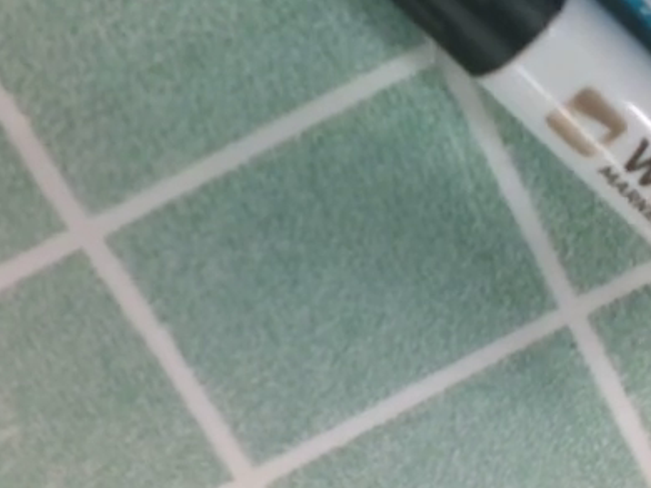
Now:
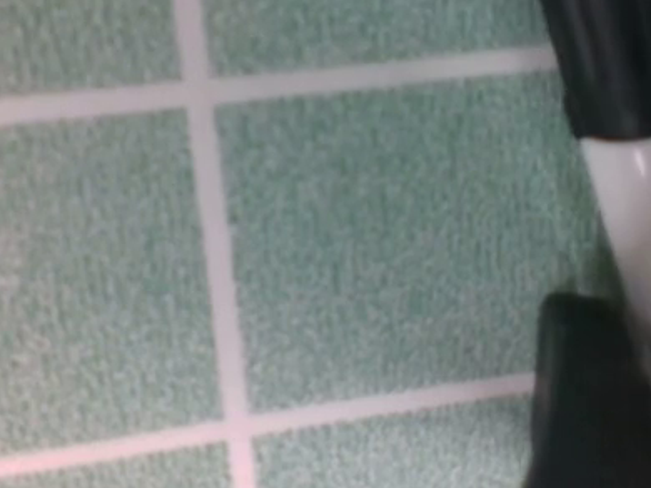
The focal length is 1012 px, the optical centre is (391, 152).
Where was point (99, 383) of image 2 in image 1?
[118, 485]
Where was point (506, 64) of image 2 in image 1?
[332, 104]
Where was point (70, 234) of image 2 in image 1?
[40, 379]
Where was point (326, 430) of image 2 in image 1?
[325, 459]
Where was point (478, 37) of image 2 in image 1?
[295, 96]
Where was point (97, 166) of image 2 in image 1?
[35, 319]
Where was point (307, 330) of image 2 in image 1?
[268, 383]
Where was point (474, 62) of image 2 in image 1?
[301, 116]
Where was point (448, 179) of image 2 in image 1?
[326, 218]
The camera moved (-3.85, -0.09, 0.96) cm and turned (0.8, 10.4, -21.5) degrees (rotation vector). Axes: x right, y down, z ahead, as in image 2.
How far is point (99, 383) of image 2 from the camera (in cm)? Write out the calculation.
Same point in image 1: (118, 485)
Lens distortion: small
With the camera's turn undone = (118, 485) rotated by (-0.8, -10.4, 21.5) degrees = (-208, 358)
Disparity in x = -208 - 99 = -307 px
Pixels from centre = -208 - 391 = -599 px
Depth = (focal length * move right - pixels from centre * move ahead) / disparity = (1012 * (-3.85) - (-599) * 0.96) / (-307) = (-3896.2 - (-575.04)) / (-307) = -3321.16 / (-307) = 10.8 cm
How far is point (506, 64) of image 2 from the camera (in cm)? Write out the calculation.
Same point in image 1: (332, 104)
Lens distortion: small
With the camera's turn undone = (332, 104) rotated by (-0.8, -10.4, 21.5) degrees = (168, 63)
Disparity in x = 168 - 506 = -338 px
Pixels from centre = 168 - 391 = -223 px
Depth = (focal length * move right - pixels from centre * move ahead) / disparity = (1012 * (-3.85) - (-223) * 0.96) / (-338) = (-3896.2 - (-214.08)) / (-338) = -3682.12 / (-338) = 10.9 cm
